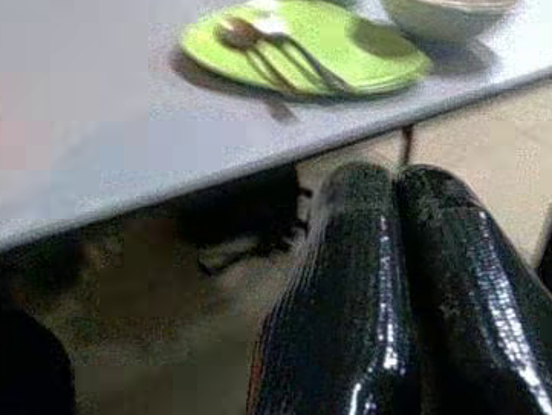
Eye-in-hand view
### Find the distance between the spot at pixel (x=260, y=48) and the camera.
57.6 cm

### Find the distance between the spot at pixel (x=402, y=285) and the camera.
6.7 cm

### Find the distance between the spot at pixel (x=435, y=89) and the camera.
55.8 cm

